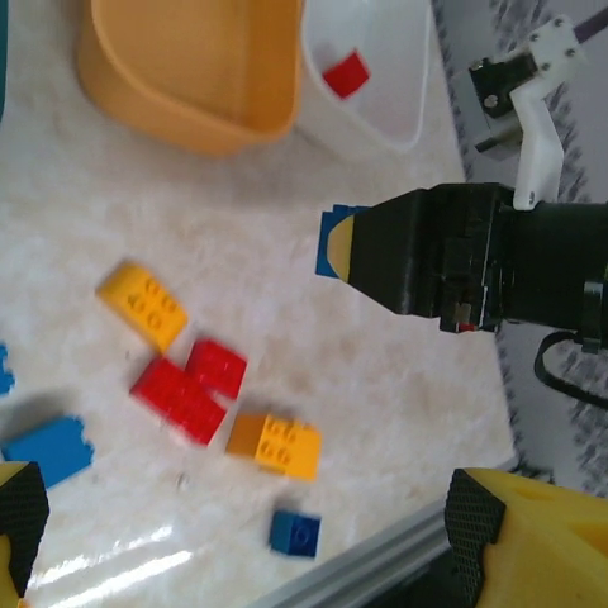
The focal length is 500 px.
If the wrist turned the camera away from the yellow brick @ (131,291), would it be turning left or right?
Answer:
Right.
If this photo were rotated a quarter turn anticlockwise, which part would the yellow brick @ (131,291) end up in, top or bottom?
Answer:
Bottom.
